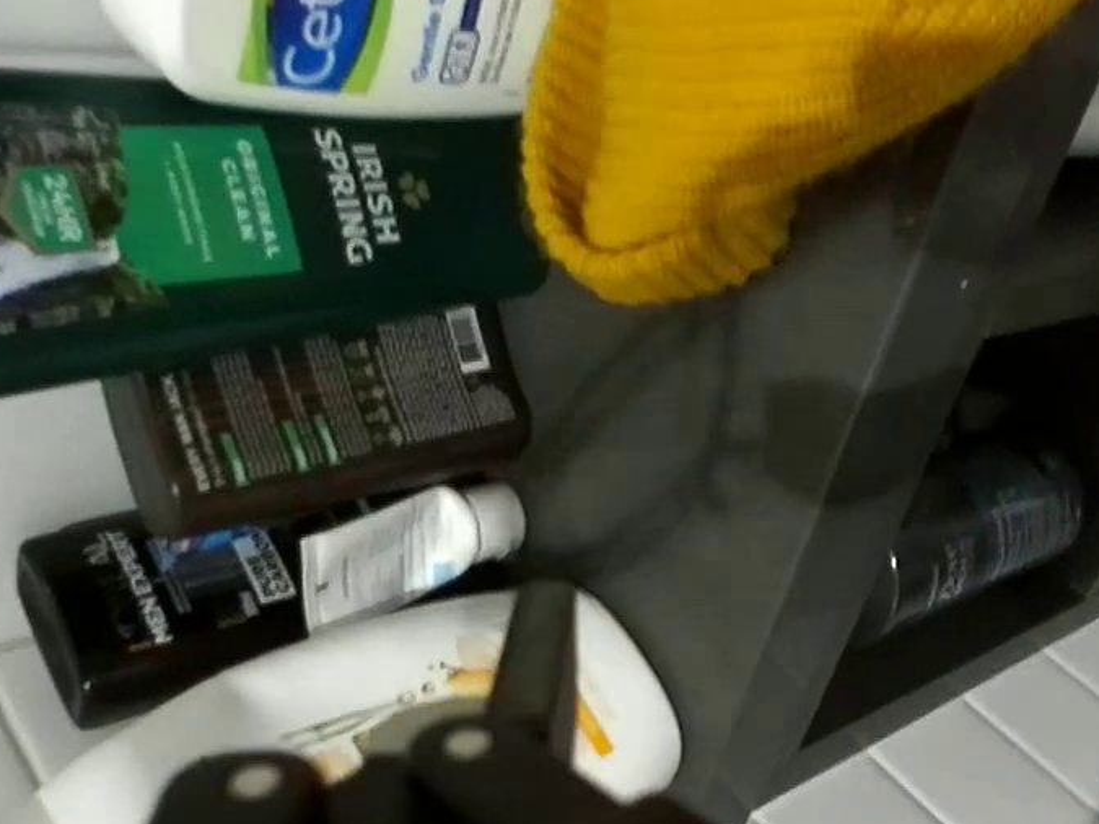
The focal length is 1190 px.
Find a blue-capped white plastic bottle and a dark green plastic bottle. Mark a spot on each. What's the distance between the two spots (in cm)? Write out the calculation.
Blue-capped white plastic bottle: at (306, 17), depth ≈ 32.1 cm
Dark green plastic bottle: at (31, 228), depth ≈ 30.6 cm
Offset across the image ≈ 8.9 cm
Depth offset = 32.1 - 30.6 = 1.5 cm
Distance = sqrt(offset across the image^2 + depth offset^2) = sqrt(8.9^2 + 1.5^2) = 9.0 cm
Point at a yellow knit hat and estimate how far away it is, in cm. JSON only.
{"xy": [762, 41], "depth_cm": 26.9}
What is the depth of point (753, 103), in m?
0.28
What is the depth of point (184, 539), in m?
0.38
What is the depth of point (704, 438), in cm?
40.8
